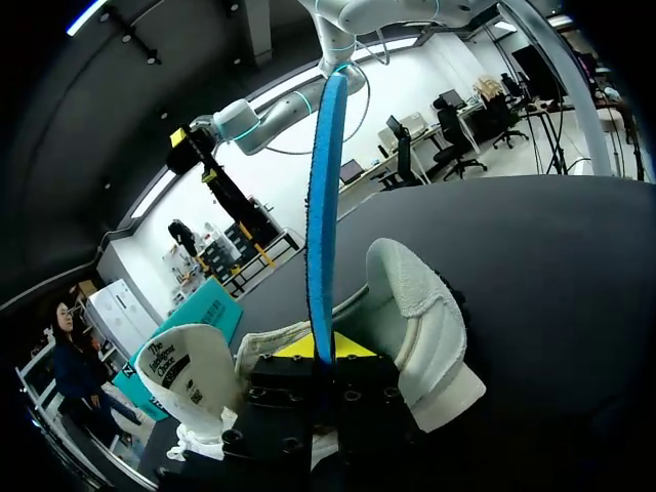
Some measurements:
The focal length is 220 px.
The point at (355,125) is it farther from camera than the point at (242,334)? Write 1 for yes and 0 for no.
1
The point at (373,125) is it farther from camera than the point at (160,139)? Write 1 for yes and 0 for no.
1
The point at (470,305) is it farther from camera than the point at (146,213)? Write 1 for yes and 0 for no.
0
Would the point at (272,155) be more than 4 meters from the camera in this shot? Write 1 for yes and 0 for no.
0
